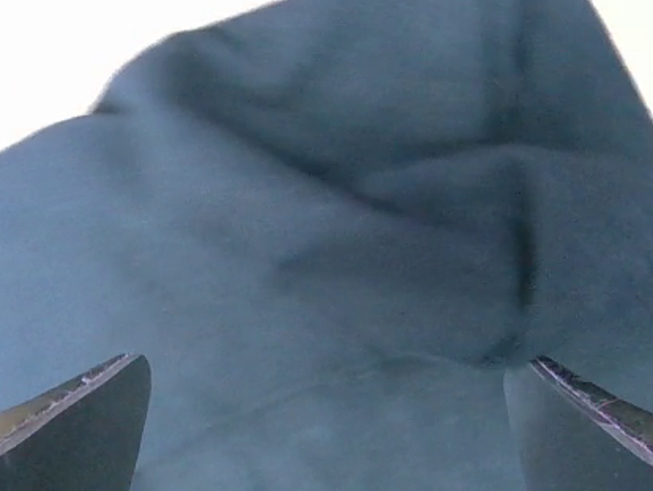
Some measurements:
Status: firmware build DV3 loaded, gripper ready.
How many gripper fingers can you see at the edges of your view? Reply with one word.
Two

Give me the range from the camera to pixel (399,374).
about 197 millimeters

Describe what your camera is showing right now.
A creased piece of dark blue fabric lies on a white surface, with two gripper fingers reaching in from the lower left and lower right.

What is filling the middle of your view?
Wrinkled dark blue cloth

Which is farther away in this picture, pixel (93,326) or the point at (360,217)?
pixel (93,326)

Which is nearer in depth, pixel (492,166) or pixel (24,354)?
pixel (492,166)

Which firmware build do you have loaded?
Build DV3

